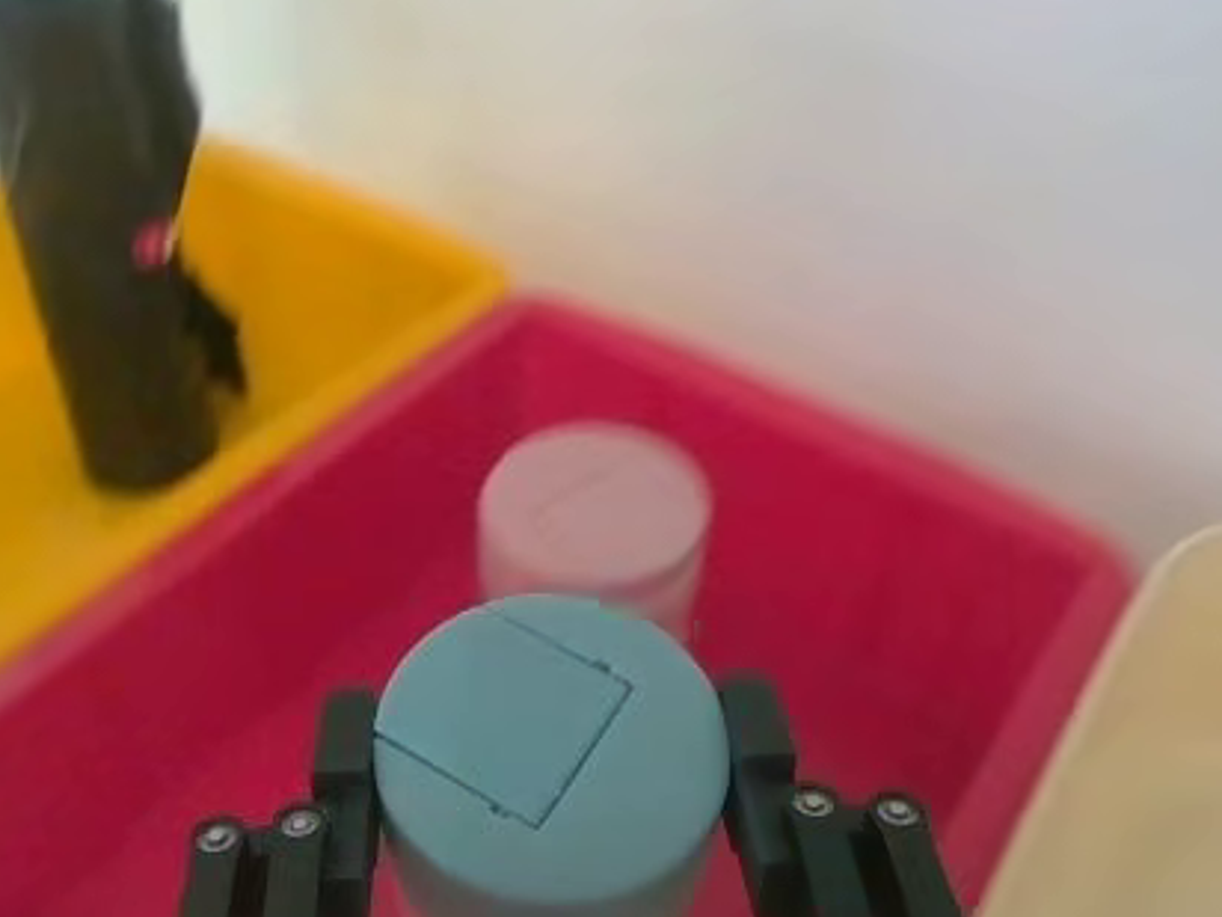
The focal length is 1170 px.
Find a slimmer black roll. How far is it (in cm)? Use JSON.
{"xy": [93, 105], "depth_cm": 28.1}
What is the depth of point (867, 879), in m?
0.145
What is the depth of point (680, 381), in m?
0.310
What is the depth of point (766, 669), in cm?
32.0
